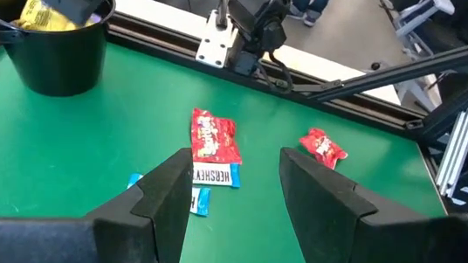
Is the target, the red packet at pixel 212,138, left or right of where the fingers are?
Left
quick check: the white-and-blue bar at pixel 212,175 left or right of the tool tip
Left
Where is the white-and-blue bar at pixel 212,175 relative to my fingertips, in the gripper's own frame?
Left 0.013 m; down 0.141 m; forward 0.212 m
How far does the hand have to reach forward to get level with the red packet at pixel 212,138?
0.258 m
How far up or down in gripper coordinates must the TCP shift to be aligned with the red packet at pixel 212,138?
Down 0.111 m
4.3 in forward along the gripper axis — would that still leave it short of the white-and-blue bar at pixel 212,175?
Yes
